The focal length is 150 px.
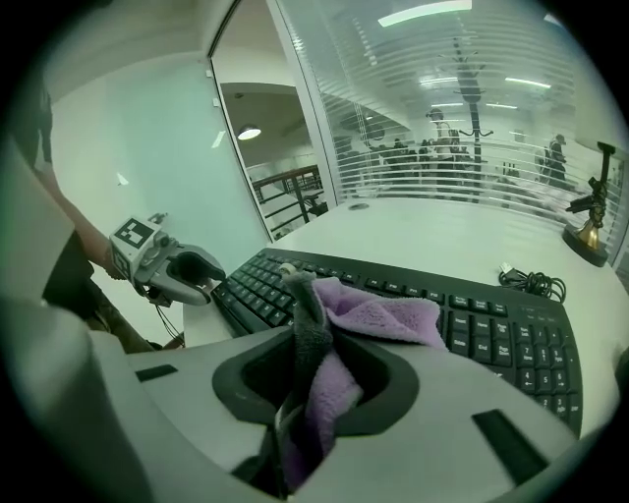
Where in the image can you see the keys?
(482, 326)

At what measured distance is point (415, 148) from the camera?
0.332 meters

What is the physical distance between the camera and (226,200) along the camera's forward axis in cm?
108.8

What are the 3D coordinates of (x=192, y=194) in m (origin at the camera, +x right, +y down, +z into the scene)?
(-0.960, -0.446, 0.902)

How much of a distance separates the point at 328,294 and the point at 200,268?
10.32 inches

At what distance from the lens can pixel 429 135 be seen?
28.4 cm

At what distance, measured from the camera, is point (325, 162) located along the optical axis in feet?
1.743

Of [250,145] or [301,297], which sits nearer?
[301,297]

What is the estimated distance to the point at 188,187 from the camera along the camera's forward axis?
869 millimetres

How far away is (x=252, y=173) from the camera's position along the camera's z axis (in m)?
2.950

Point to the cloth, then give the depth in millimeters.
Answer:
(378, 315), 83 millimeters

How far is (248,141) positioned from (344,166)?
3.418 m

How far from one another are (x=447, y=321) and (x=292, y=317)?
0.432 ft

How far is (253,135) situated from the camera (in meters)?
2.534

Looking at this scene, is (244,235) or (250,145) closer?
(244,235)

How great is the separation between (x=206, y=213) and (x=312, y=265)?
1240 mm

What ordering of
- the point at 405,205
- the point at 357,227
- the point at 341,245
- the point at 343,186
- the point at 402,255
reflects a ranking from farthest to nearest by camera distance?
1. the point at 343,186
2. the point at 405,205
3. the point at 357,227
4. the point at 341,245
5. the point at 402,255

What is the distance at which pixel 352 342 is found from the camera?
7.7 cm

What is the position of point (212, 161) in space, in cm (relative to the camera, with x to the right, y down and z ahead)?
(-83.2, -72.2, 93.4)
